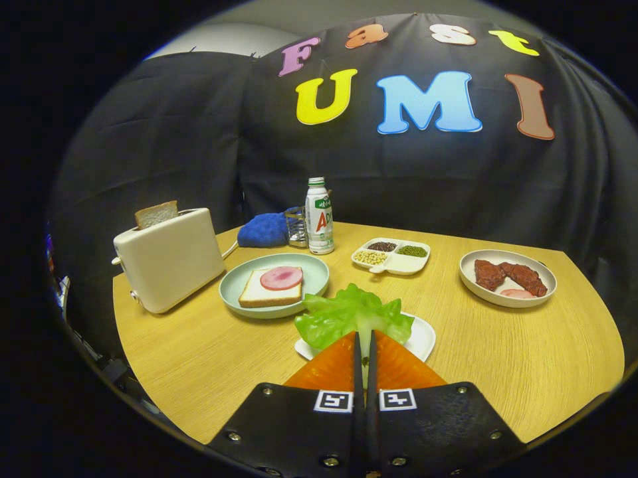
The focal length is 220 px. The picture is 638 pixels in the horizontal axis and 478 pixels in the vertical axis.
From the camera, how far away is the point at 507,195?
443 millimetres

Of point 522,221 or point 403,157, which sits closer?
point 522,221

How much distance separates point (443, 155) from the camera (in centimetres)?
54.3

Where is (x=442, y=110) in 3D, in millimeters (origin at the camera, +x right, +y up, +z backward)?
(354, 481, -490)

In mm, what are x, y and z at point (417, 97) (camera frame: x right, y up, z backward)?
(290, 559, -525)

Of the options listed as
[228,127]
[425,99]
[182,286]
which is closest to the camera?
[182,286]

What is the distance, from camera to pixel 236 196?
1.151 metres

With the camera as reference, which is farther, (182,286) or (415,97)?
(415,97)

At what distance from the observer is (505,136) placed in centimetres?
38.6

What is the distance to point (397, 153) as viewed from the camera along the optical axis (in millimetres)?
640

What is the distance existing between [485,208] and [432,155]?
0.252 meters

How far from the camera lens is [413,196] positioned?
25.54 inches

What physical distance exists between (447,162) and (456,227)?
0.238 m

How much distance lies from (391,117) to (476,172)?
1.182ft

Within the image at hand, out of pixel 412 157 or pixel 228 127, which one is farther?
pixel 228 127

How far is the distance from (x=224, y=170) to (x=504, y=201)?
125.2cm

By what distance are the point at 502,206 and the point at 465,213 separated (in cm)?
12.3

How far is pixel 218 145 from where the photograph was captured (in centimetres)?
98.8

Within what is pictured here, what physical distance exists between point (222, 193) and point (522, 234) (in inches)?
52.12

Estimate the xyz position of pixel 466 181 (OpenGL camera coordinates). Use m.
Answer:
(0.428, 0.207, -0.520)

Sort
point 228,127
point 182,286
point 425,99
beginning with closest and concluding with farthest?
point 182,286 → point 425,99 → point 228,127

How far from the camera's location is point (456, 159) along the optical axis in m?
0.518

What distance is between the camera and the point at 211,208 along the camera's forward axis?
1053mm
